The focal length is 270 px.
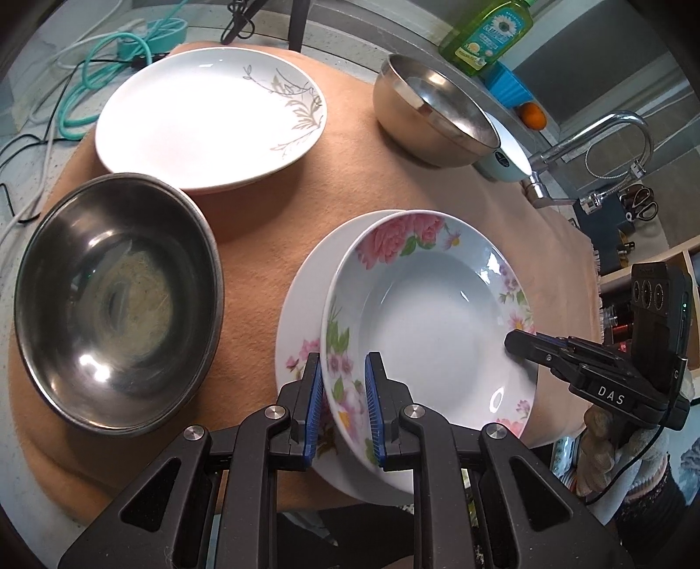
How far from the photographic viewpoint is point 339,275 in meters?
0.125

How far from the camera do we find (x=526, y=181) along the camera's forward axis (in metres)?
0.362

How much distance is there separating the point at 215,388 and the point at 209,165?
0.478ft

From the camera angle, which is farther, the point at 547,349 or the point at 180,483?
the point at 547,349

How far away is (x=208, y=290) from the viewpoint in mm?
97

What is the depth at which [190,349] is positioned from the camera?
0.333 ft

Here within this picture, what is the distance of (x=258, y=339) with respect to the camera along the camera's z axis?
5.72 inches

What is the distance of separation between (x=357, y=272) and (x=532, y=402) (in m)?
0.167

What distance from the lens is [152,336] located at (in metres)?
0.111

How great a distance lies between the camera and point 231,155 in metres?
0.164

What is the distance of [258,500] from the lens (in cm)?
4.4

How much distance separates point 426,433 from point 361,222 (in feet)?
0.407

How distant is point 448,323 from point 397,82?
0.198m

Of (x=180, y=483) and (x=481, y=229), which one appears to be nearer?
(x=180, y=483)

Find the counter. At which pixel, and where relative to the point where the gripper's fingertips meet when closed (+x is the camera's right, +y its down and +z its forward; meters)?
[263,228], offset (-0.052, -0.074, 0.032)

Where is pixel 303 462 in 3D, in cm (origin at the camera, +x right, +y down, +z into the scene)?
(-1.2, 5.0, 6.6)

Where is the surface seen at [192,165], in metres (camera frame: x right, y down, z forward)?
(-0.107, -0.087, 0.151)

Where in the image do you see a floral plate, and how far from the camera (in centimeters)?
(429, 324), 17.6 centimeters

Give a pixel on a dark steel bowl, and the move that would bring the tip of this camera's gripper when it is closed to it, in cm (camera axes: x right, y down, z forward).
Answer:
[116, 302], offset (-12.0, -2.8, -2.8)

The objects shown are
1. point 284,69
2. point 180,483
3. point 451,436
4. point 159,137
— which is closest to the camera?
point 180,483

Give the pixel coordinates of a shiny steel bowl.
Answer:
(433,114)
